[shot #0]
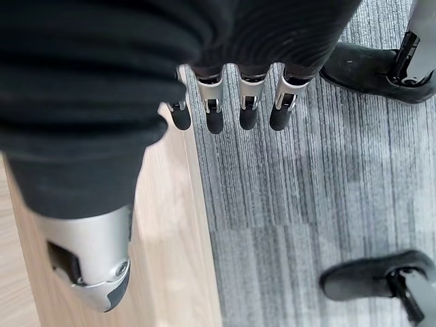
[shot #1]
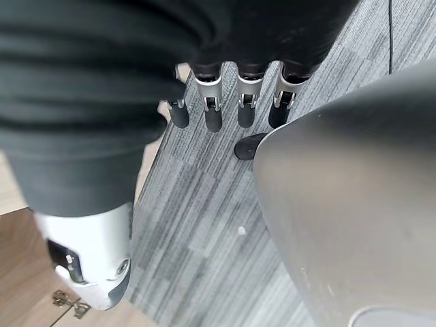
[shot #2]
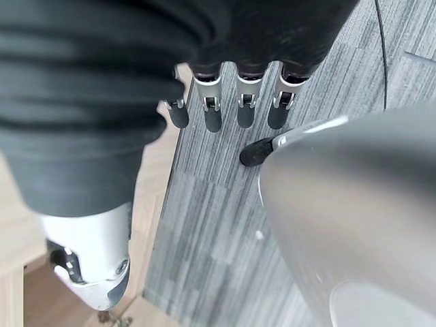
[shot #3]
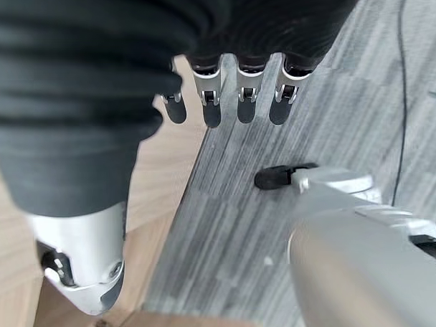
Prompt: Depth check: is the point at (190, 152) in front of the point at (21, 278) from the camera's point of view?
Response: no

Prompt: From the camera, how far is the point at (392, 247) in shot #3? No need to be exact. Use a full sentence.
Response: The camera depth at the point at (392, 247) in shot #3 is 16 cm.

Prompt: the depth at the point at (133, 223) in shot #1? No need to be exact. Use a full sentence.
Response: From the lens, the point at (133, 223) in shot #1 is about 67 cm away.

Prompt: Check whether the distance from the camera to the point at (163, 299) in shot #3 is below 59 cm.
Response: no

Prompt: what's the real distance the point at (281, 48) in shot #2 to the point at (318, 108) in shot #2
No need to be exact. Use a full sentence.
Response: From the point at (281, 48) in shot #2 to the point at (318, 108) in shot #2 it is 58 cm.

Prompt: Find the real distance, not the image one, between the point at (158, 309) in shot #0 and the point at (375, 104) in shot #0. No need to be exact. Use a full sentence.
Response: A straight line from the point at (158, 309) in shot #0 to the point at (375, 104) in shot #0 would be 50 cm long.

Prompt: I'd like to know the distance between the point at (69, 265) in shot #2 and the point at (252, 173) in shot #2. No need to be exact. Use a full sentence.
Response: The real-world distance between the point at (69, 265) in shot #2 and the point at (252, 173) in shot #2 is approximately 59 cm.

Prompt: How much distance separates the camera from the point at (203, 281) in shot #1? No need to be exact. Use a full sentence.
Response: The range from the camera to the point at (203, 281) in shot #1 is 70 cm.

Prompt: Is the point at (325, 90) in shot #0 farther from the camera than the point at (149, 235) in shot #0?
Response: yes

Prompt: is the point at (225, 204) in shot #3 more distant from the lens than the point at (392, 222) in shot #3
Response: yes

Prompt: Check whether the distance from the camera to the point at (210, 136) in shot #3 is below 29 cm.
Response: no

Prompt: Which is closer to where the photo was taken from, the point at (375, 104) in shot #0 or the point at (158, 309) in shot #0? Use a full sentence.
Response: Comparing how far the point at (375, 104) in shot #0 and the point at (158, 309) in shot #0 are from the camera, the nearer is the point at (158, 309) in shot #0.

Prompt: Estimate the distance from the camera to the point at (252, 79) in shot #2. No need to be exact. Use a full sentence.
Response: Looking through the camera, the point at (252, 79) in shot #2 is about 13 cm away.

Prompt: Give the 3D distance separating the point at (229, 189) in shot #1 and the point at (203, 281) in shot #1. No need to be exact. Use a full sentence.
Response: Measured point to point, the point at (229, 189) in shot #1 and the point at (203, 281) in shot #1 are 32 cm apart.

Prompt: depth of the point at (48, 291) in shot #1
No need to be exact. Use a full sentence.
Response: The z-distance from the camera to the point at (48, 291) in shot #1 is 52 cm.

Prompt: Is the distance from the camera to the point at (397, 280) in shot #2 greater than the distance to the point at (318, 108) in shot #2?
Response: no

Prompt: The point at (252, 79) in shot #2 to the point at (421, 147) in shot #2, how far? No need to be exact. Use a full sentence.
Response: As the crow flies, the point at (252, 79) in shot #2 to the point at (421, 147) in shot #2 is 9 cm.

